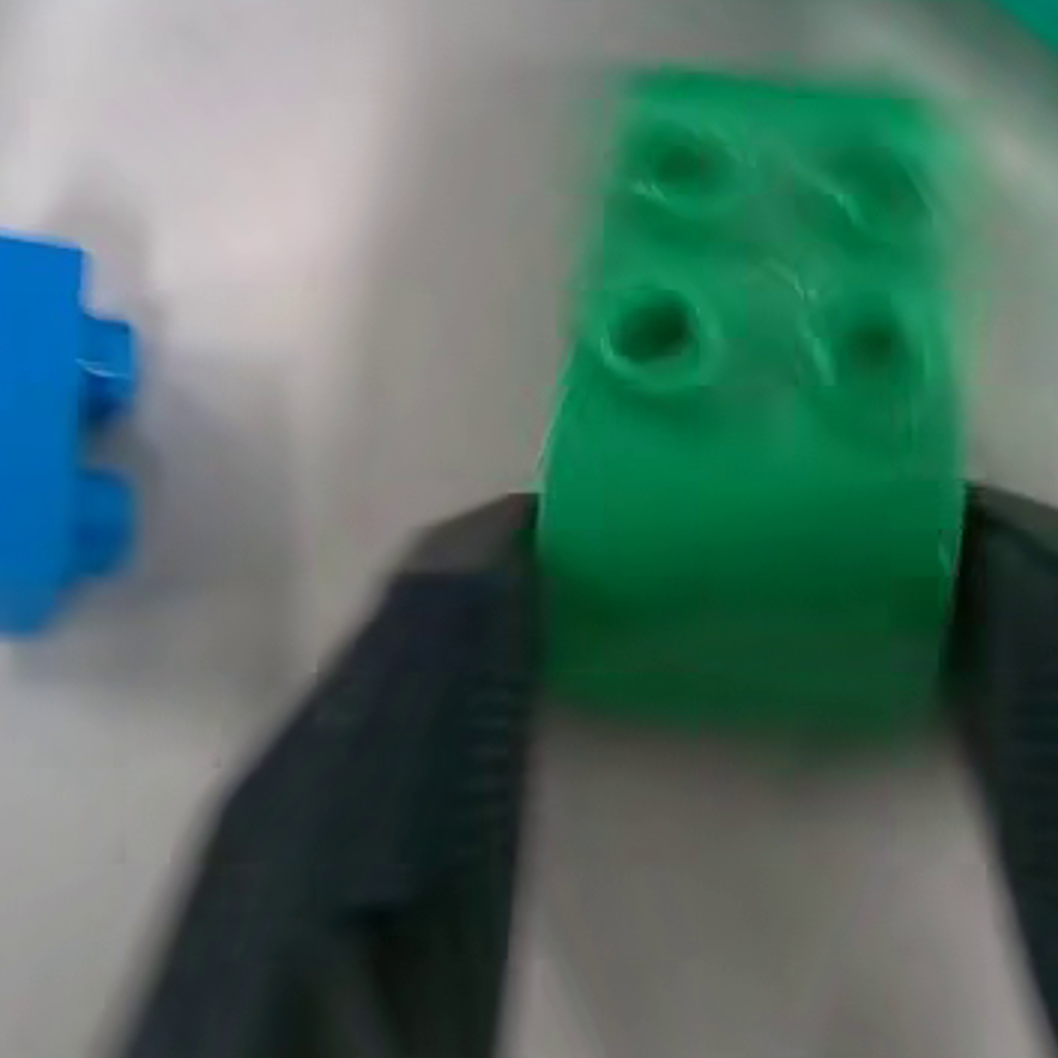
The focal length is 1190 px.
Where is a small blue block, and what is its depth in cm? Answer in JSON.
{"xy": [31, 521], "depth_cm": 9.1}
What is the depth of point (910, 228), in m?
0.09
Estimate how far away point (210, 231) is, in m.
0.12
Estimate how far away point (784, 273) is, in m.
0.09
